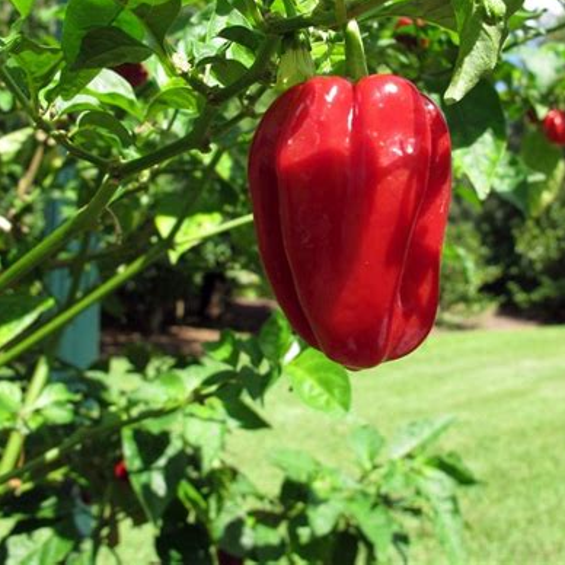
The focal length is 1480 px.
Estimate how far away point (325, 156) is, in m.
0.314
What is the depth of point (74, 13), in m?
0.360
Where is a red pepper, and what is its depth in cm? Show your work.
Position in the image: (354, 211)
Endpoints: (345, 80), (363, 366)
Size in pixels = √((363 − 345)² + (366 − 80)²) = 287 px
Physical size ≈ 6.2 cm
Distance from the camera = focal length × physical size ÷ size in pixels = 1480 × 6.2 ÷ 287 = 32.0 cm
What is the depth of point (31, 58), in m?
0.378
